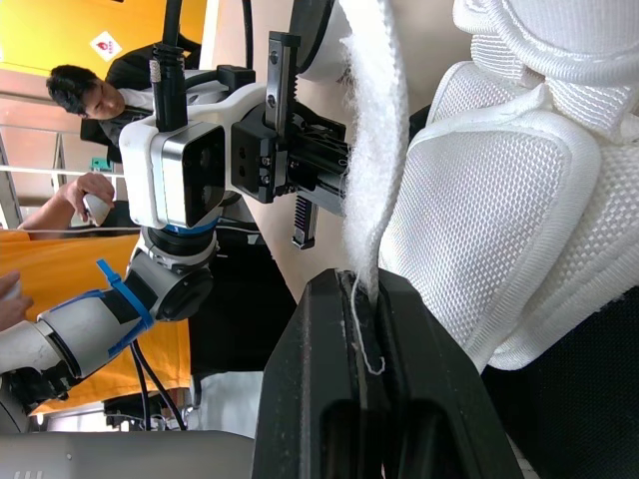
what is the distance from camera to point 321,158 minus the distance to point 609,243 94 mm
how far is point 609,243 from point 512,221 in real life 23 mm
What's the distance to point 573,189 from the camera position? 99 mm
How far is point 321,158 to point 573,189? 117 mm
